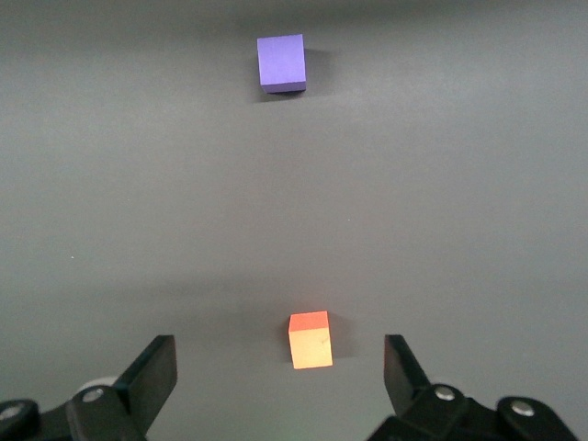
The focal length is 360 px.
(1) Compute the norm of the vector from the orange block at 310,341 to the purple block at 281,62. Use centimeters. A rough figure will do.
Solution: It's about 40cm.
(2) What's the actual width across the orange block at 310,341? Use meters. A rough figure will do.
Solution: Approximately 0.06m.
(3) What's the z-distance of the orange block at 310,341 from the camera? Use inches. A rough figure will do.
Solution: I'd estimate 21in.
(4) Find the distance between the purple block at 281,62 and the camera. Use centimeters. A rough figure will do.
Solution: The purple block at 281,62 sits about 48cm away.
